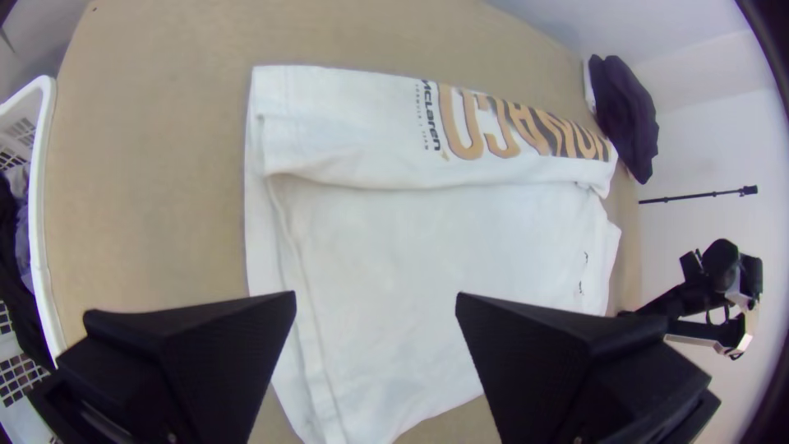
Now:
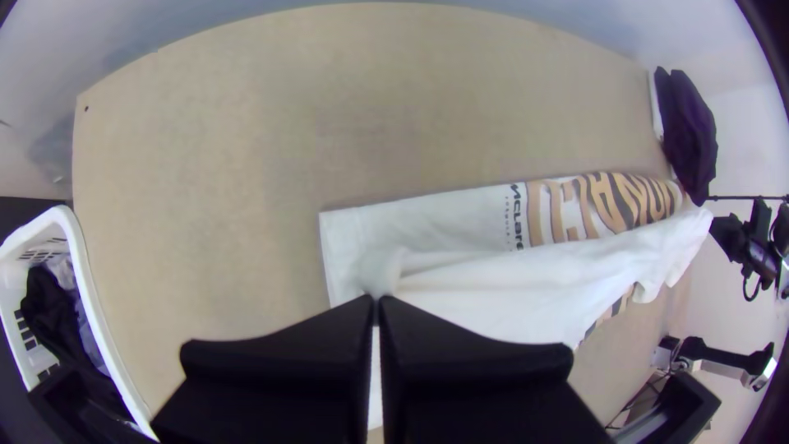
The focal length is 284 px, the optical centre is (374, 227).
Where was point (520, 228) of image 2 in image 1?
[432, 116]
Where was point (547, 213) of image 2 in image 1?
[461, 112]
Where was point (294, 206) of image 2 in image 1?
[236, 63]
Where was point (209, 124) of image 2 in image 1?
[189, 13]
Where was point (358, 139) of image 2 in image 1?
[295, 29]
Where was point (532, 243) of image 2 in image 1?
[446, 132]
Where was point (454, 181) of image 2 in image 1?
[369, 66]
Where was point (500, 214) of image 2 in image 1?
[410, 97]
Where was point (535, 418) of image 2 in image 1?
on the gripper
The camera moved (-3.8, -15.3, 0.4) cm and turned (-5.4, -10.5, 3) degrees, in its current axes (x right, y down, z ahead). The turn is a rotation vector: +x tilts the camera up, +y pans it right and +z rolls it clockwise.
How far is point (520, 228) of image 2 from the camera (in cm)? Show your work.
Match in image 1: (432, 116)
Lens distortion: too large to triangulate
Depth: about 25.1 cm
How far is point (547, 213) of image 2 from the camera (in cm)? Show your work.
Match in image 1: (461, 112)
Lens distortion: too large to triangulate
Depth: about 26.1 cm
